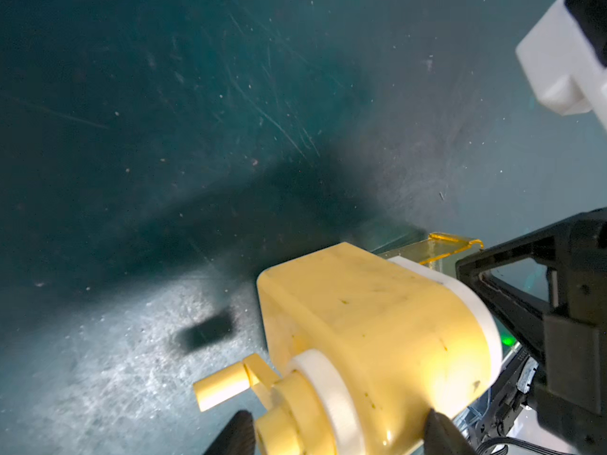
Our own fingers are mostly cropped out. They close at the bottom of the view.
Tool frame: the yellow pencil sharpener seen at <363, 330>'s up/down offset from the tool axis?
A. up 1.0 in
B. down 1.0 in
A
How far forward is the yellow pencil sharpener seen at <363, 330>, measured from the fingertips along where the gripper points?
0.5 in
